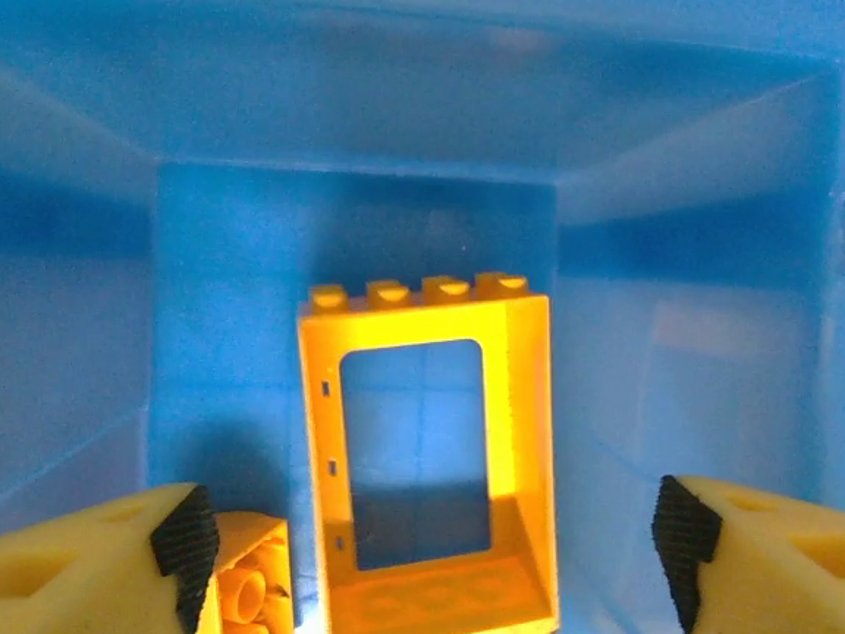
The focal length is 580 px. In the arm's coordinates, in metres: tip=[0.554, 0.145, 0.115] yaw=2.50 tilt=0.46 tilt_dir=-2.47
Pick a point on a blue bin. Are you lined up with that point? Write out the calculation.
Blue bin: pixel (718, 377)
Spot straight below the gripper: (396, 403)
Error right in the picture ≈ 0.060 m
Error up in the picture ≈ 0.016 m
Picture right, in the arm's axes = (cos(yaw), sin(yaw)) = (cos(2.50), sin(2.50)) = (-0.801, 0.598)
Picture up, in the arm's axes = (-sin(yaw), cos(yaw)) = (-0.598, -0.801)
Move = error right × picture right + error up × picture up = 0.060 × (-0.801, 0.598) + 0.016 × (-0.598, -0.801) = (-0.058, 0.023) m
New position = tip + move = (0.554, 0.145) + (-0.058, 0.023) = (0.496, 0.168) m
Length of the move = √((-0.058)² + 0.023²) = 0.062 m
Lined up (within 0.02 m)? 0.062 ≥ 0.02, so no
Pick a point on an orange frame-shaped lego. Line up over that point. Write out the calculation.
Orange frame-shaped lego: pixel (433, 458)
Spot straight below the gripper: (396, 403)
Error right in the picture ≈ 0.012 m
Error up in the picture ≈ -0.019 m
Picture right, in the arm's axes = (cos(yaw), sin(yaw)) = (cos(2.50), sin(2.50)) = (-0.801, 0.598)
Picture up, in the arm's axes = (-sin(yaw), cos(yaw)) = (-0.598, -0.801)
Move = error right × picture right + error up × picture up = 0.012 × (-0.801, 0.598) + (-0.019) × (-0.598, -0.801) = (0.002, 0.022) m
New position = tip + move = (0.554, 0.145) + (0.002, 0.022) = (0.556, 0.167) m
Length of the move = √(0.002² + 0.022²) = 0.022 m
Already lined up (within 0.02 m)? 0.022 ≥ 0.02, so no
